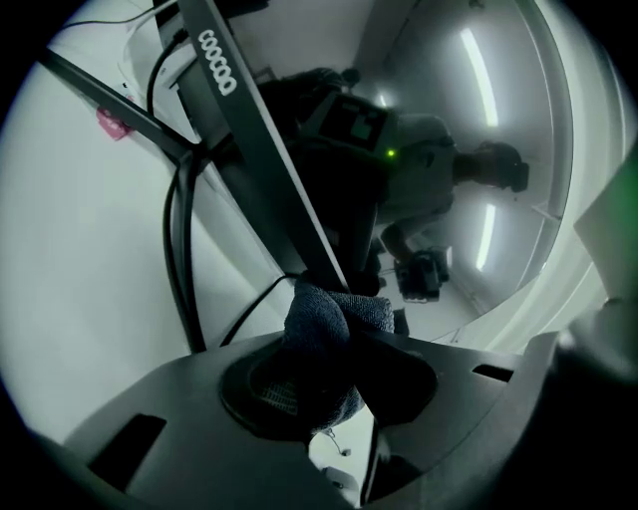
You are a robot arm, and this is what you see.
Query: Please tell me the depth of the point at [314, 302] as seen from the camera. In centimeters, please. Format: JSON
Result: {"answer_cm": 8.5}
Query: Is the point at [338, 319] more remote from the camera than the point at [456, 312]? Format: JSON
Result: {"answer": false}
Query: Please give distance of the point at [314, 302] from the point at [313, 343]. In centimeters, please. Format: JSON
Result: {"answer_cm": 2.3}
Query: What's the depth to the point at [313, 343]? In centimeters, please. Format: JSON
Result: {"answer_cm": 7.3}
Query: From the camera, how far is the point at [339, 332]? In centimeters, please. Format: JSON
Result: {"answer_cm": 7.8}
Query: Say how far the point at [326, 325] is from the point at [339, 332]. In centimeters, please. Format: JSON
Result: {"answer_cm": 0.9}
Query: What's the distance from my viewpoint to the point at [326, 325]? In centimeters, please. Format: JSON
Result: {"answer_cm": 7.8}
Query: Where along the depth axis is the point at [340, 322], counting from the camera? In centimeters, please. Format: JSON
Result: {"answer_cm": 8.2}
